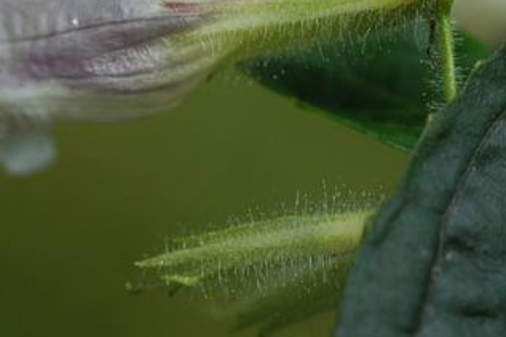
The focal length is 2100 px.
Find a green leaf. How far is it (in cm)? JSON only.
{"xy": [367, 82], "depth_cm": 12.6}
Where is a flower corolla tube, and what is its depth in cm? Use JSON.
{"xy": [85, 47], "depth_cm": 11.3}
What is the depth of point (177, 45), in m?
0.114
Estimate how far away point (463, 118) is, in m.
0.099
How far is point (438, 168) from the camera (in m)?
0.098
